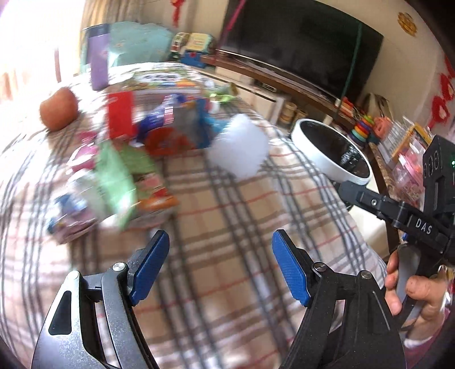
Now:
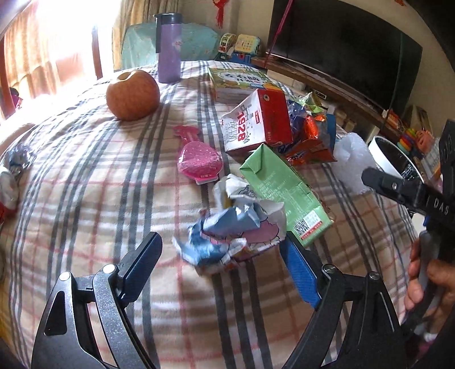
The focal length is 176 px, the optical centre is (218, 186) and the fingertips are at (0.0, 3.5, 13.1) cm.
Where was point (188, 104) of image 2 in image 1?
[99, 111]
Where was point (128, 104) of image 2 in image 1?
[52, 117]
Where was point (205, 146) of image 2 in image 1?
[89, 148]
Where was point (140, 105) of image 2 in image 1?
[60, 117]
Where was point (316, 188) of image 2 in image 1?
[181, 175]
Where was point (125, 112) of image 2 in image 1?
[50, 124]
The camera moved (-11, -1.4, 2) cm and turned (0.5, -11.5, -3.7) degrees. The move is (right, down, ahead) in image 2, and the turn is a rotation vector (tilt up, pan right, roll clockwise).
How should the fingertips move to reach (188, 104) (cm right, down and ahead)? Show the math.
Match in image 1: (99, 111)
Lens distortion: too large to triangulate
Depth ≈ 27.9 cm
Right of the camera ≈ -5.2 cm
Down from the camera ≈ -14.2 cm
Offset = (right, down, depth) − fingertips = (-5.2, -14.2, 27.9) − (0.0, 3.5, 13.1) = (-5.2, -17.7, 14.8) cm
Between the fingers? no
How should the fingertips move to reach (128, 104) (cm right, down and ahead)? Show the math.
Match in image 1: (52, 117)
Lens distortion: too large to triangulate
Depth ≈ 22.0 cm
Right of the camera ≈ -13.7 cm
Down from the camera ≈ -12.5 cm
Offset = (right, down, depth) − fingertips = (-13.7, -12.5, 22.0) − (0.0, 3.5, 13.1) = (-13.7, -16.0, 8.9) cm
Between the fingers? no
